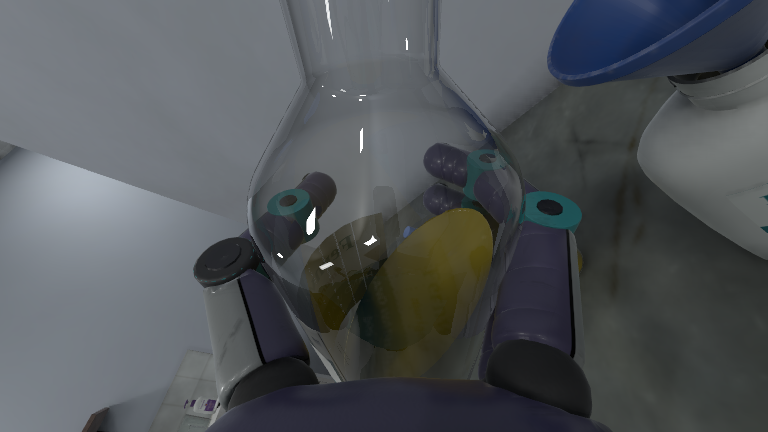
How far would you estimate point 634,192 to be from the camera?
20.9 cm

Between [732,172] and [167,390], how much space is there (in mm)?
2448

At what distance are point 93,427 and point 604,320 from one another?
7.691ft

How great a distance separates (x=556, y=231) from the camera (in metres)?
0.064

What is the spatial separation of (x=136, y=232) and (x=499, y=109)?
2485 mm

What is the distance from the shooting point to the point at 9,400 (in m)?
1.420

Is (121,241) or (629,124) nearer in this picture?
(629,124)

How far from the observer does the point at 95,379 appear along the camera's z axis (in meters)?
1.583

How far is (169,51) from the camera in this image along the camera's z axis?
389mm

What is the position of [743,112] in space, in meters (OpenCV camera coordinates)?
(0.111, -0.032, 0.084)

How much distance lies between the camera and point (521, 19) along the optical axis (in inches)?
11.26

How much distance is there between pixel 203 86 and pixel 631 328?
589mm

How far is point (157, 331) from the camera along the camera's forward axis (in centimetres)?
178.6

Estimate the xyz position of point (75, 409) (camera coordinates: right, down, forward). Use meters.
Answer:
(-1.711, 1.073, 1.508)

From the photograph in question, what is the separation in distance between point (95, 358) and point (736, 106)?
8.324 ft

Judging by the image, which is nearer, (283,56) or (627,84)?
(627,84)

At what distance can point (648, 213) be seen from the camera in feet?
0.644

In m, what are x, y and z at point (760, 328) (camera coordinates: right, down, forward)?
(0.189, 0.056, 0.137)

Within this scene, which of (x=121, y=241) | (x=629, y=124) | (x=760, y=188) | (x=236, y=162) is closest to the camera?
(x=760, y=188)

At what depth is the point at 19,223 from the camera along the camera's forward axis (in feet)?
5.518

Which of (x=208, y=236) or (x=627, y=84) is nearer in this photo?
(x=627, y=84)

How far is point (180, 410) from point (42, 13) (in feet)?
7.024

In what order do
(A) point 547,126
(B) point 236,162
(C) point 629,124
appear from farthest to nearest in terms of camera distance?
(B) point 236,162 > (A) point 547,126 > (C) point 629,124
